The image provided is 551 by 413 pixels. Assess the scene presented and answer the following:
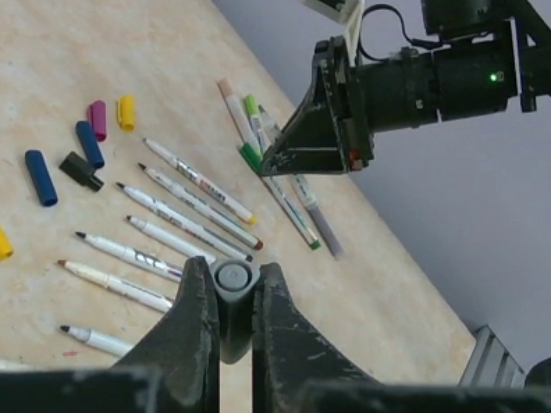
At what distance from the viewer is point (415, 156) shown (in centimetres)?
81.0

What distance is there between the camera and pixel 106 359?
1.043 ft

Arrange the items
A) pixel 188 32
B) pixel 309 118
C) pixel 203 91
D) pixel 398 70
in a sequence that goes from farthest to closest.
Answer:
pixel 188 32
pixel 203 91
pixel 309 118
pixel 398 70

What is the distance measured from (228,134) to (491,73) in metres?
0.295

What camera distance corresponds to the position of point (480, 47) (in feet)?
1.362

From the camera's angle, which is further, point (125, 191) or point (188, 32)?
point (188, 32)

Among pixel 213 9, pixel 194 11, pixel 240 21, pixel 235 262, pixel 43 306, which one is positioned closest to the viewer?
pixel 235 262

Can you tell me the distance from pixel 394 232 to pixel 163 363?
2.577ft

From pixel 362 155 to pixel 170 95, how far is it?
9.14 inches

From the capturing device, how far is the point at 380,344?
56.2cm

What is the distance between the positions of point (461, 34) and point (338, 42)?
3.56 inches

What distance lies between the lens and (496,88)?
1.358ft

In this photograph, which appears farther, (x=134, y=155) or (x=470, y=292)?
(x=470, y=292)

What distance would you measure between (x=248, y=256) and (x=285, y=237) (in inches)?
3.73

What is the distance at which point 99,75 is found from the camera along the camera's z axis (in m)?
0.502

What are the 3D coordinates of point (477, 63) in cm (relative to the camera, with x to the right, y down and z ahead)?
(14.9, -10.6, 41.2)

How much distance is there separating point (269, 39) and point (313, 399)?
35.22 inches

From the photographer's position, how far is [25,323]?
0.294m

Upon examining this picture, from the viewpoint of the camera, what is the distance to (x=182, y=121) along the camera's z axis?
1.835 ft

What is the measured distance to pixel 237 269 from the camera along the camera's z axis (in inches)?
5.19

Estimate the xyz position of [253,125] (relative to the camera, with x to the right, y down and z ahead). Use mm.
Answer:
(-27, -98, 662)

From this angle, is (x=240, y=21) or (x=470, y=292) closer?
(x=470, y=292)

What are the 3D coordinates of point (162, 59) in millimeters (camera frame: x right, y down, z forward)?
(-130, -169, 613)
